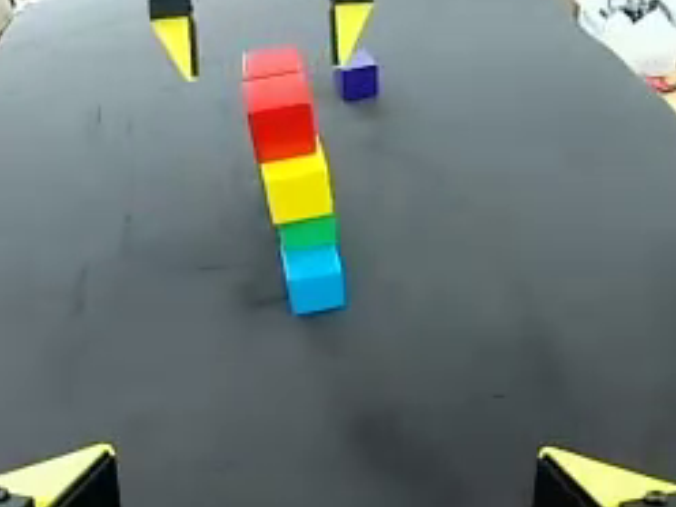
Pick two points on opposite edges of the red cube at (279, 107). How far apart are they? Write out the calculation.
Real size ≈ 4.1 cm
Edges: (273, 77), (289, 158)
Size in the image = sqrt((289 - 273)^2 + (158 - 77)^2) = 83 px
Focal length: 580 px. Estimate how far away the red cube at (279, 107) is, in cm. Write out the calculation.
Depth = focal length * real size / size in the image = 580 * 4.1 / 83 = 28.7 cm
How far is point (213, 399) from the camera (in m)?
0.292
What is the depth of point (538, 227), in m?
0.356
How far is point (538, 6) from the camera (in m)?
0.584
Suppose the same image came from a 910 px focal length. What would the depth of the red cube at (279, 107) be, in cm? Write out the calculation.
Depth = focal length * real size / size in the image = 910 * 4.1 / 83 = 45.0 cm
